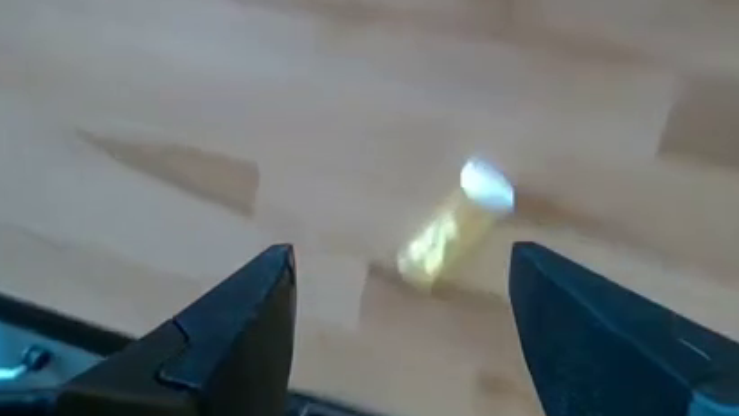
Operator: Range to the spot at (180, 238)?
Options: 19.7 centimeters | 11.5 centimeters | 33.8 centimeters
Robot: 33.8 centimeters
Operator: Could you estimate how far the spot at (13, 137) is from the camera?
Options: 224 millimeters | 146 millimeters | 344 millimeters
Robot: 344 millimeters
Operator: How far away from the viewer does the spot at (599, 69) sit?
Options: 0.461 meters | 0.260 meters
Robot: 0.260 meters
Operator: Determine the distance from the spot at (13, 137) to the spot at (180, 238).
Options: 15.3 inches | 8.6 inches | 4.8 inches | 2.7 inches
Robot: 4.8 inches
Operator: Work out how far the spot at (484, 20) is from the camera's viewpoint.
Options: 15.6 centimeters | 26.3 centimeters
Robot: 26.3 centimeters
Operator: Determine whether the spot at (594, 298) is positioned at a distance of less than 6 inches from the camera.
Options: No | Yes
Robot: Yes
